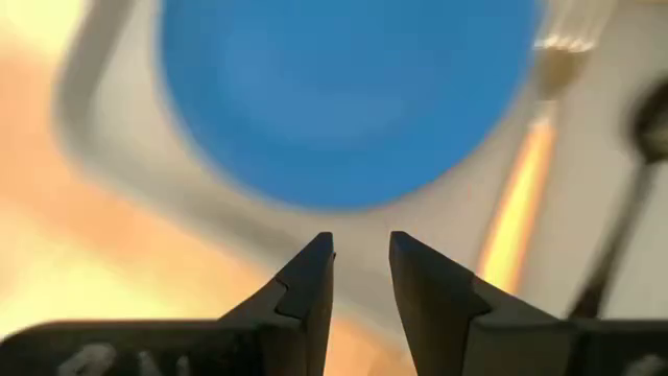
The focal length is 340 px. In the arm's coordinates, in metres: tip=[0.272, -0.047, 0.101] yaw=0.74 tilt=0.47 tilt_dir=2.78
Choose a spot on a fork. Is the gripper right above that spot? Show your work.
Fork: at (576, 19)
Spot straight below the gripper: (389, 225)
Gap right in the image ≈ 0.118 m
Gap up in the image ≈ 0.131 m
Image right, in the arm's axes = (cos(yaw), sin(yaw)) = (cos(0.74), sin(0.74)) = (0.738, 0.674)
Image up, in the arm's axes = (-sin(yaw), cos(yaw)) = (-0.674, 0.738)
Move = gap right × image right + gap up × image up = 0.118 × (0.738, 0.674) + 0.131 × (-0.674, 0.738) = (-0.001, 0.176) m
Target = tip + move = (0.272, -0.047) + (-0.001, 0.176) = (0.271, 0.129) m
Length of the move = √((-0.001)² + 0.176²) = 0.176 m
Lined up (within 0.02 m)? 0.176 ≥ 0.02, so no
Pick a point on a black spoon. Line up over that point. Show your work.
Black spoon: at (650, 120)
Spot straight below the gripper: (389, 225)
Gap right in the image ≈ 0.154 m
Gap up in the image ≈ 0.063 m
Image right, in the arm's axes = (cos(yaw), sin(yaw)) = (cos(0.74), sin(0.74)) = (0.738, 0.674)
Image up, in the arm's axes = (-sin(yaw), cos(yaw)) = (-0.674, 0.738)
Move = gap right × image right + gap up × image up = 0.154 × (0.738, 0.674) + 0.063 × (-0.674, 0.738) = (0.071, 0.150) m
Target = tip + move = (0.272, -0.047) + (0.071, 0.150) = (0.343, 0.103) m
Length of the move = √(0.071² + 0.150²) = 0.166 m
Already lined up (within 0.02 m)? 0.166 ≥ 0.02, so no
